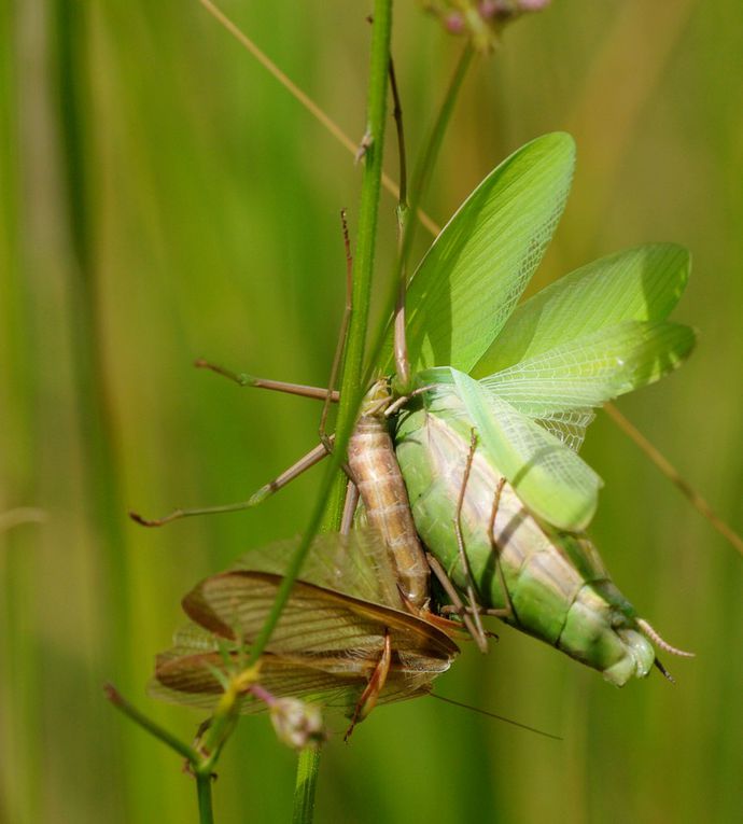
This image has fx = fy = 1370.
> closer one? the mating insect pair / the surface at <160, 99>
(1) the surface at <160, 99>
(2) the mating insect pair
(2)
> Between the mating insect pair at <488, 478> and the surface at <142, 580>, how far is it?
(1) 1.4 inches
(2) 0.7 inches
(3) 2.9 inches
(4) 0.3 inches
(3)
> checking depth order, the surface at <142, 580> or the surface at <421, 340> nearer the camera?
(1) the surface at <421, 340>
(2) the surface at <142, 580>
(1)
> Tell me if the surface at <209, 426> is nearer to the camera than 5 inches.
(1) No
(2) Yes
(1)
> How far is the surface at <421, 340> from the surface at <160, 99>?
(1) 4.6 inches
(2) 2.8 inches
(3) 7.6 inches
(2)
